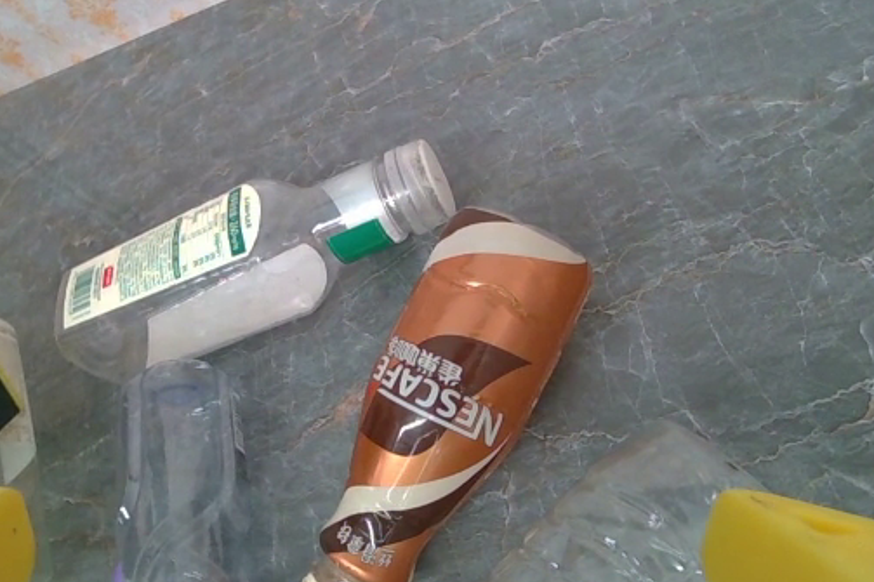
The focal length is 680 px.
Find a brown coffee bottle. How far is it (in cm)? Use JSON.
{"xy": [437, 410], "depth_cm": 22.6}
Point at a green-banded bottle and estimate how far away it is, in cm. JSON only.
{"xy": [238, 259], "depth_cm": 30.1}
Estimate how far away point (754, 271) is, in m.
0.246
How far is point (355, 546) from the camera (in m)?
0.235
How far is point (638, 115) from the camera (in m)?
0.302
